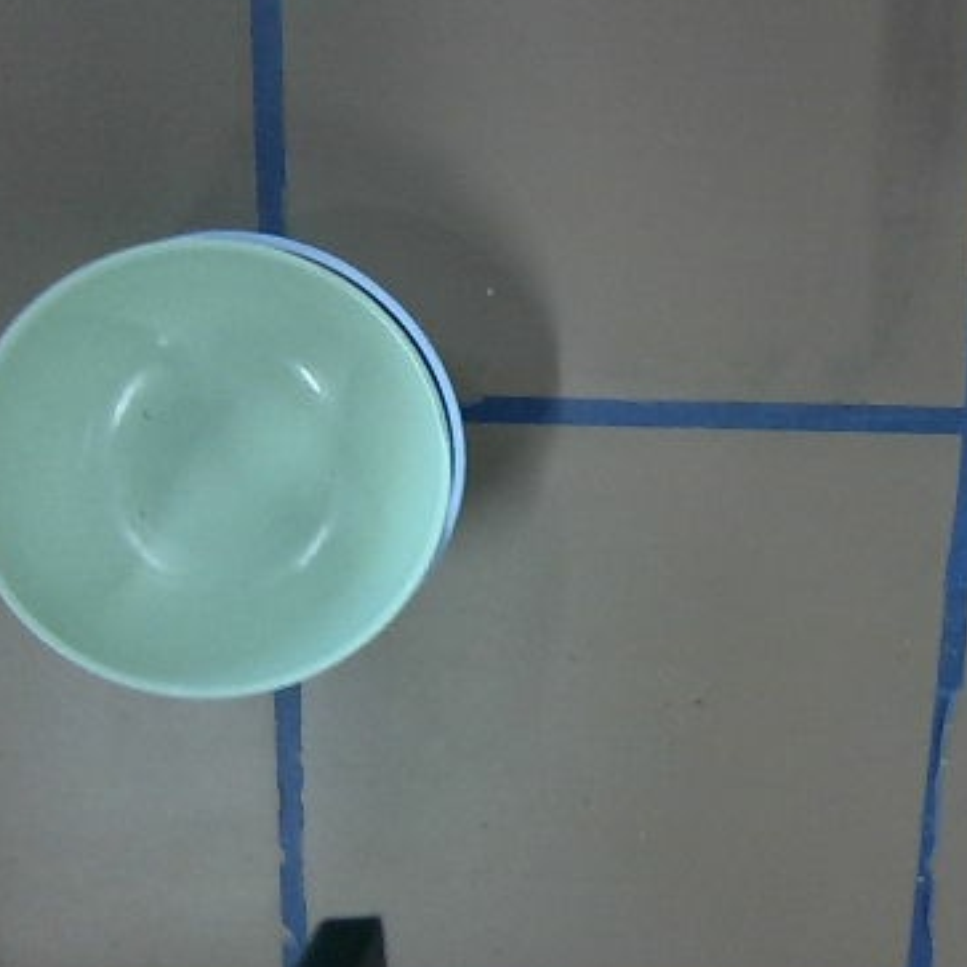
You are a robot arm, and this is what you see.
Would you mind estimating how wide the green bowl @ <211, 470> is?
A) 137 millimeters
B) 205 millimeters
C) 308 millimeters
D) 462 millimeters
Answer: A)
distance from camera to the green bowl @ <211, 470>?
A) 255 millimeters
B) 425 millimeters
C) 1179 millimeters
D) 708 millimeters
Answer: B)
